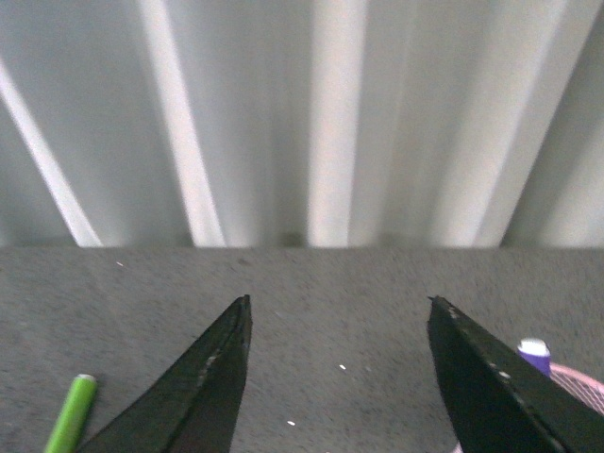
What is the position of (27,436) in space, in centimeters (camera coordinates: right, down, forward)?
(-20.6, 15.4, 28.1)

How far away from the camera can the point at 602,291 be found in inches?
16.19

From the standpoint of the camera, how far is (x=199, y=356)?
0.246ft

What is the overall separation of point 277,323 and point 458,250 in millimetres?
249

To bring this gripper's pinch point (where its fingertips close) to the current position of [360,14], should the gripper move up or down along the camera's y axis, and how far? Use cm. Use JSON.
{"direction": "up", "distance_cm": 19.5}

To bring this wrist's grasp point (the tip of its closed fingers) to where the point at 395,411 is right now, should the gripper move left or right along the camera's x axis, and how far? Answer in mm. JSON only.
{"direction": "right", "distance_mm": 67}

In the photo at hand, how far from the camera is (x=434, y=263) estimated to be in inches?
17.64

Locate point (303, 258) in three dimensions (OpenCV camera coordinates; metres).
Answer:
(0.002, 0.031, 0.457)

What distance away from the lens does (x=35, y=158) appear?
1.283 feet

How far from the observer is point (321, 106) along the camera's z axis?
358 mm

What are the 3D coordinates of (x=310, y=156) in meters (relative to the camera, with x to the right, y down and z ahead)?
(0.009, -0.082, 0.406)

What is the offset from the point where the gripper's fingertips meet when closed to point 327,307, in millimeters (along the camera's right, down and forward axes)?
(17, 56, 289)

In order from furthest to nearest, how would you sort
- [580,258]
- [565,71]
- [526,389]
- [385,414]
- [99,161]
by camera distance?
1. [580,258]
2. [99,161]
3. [565,71]
4. [385,414]
5. [526,389]

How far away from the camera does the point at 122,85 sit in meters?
0.379

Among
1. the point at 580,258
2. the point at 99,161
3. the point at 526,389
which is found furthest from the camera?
the point at 580,258

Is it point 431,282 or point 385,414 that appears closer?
point 385,414

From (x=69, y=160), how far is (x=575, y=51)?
49.0 centimetres

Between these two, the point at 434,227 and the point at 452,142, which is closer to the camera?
the point at 452,142

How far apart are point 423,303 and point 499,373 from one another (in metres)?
0.342

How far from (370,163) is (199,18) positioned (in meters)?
0.209

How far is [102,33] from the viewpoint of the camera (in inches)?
13.55

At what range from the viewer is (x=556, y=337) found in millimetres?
360

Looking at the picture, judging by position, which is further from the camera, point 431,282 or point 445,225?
point 445,225

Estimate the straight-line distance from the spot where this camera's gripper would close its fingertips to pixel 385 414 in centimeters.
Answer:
24.0

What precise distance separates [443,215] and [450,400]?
0.409m

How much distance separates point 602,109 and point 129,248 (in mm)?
544

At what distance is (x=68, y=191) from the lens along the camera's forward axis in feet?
1.321
